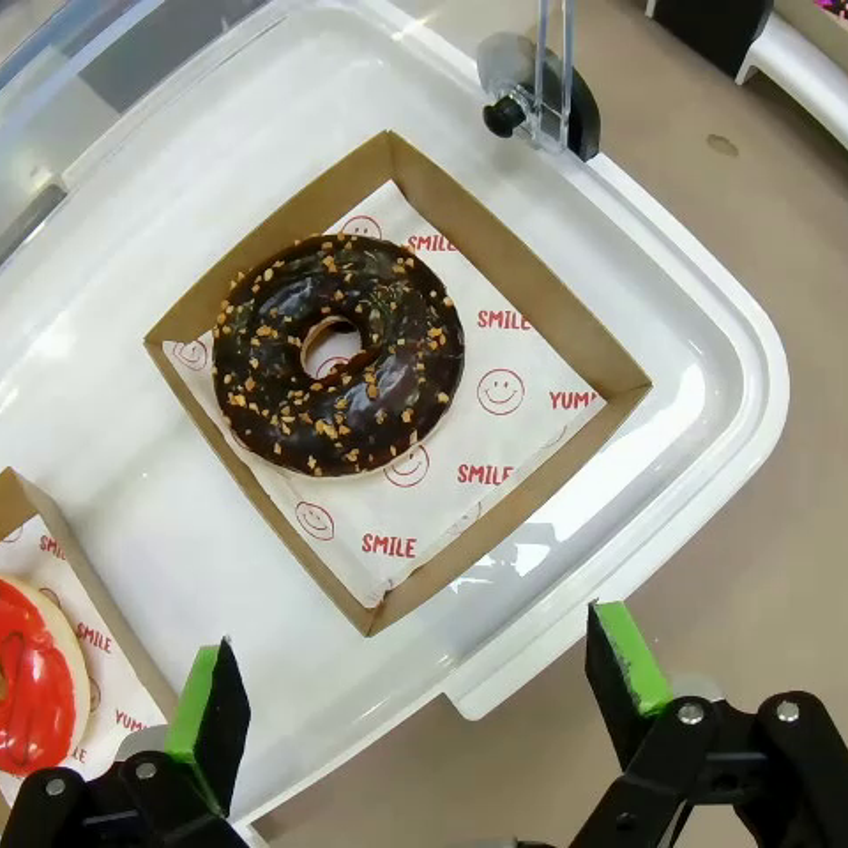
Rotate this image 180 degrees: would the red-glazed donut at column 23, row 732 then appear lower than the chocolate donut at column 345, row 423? No
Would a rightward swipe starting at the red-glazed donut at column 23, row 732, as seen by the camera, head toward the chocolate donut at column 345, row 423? Yes
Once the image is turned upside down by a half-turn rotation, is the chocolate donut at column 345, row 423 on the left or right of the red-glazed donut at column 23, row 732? Left
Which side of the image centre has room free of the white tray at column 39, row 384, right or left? Right
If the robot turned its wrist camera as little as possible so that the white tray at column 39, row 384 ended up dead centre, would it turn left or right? Left
